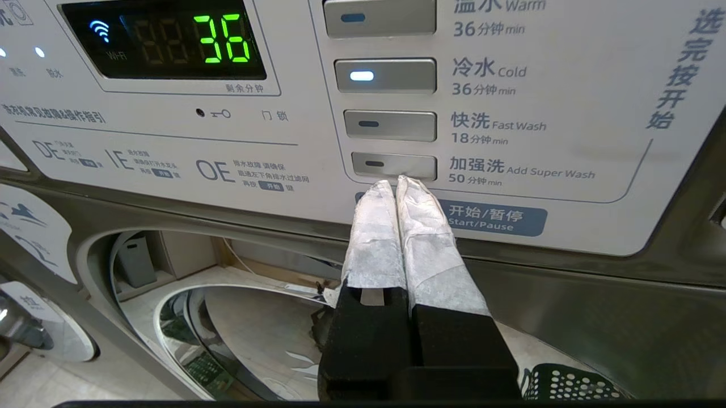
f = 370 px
1. Okay, how far behind the surface at [675, 63] does the surface at [657, 246] sit? A rough figure will do.
Around 37 mm
2. between the surface at [513, 315] and the surface at [152, 116] which is further from camera
The surface at [513, 315]
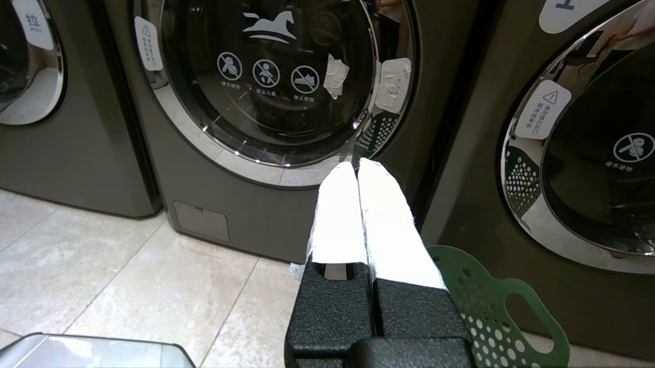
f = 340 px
3. Okay, how far behind the surface at [436, 159] does the surface at [42, 266] sit? A rough figure will do.
Around 195 mm
4. between the surface at [205, 10] and the surface at [187, 214] which is further from camera
The surface at [187, 214]
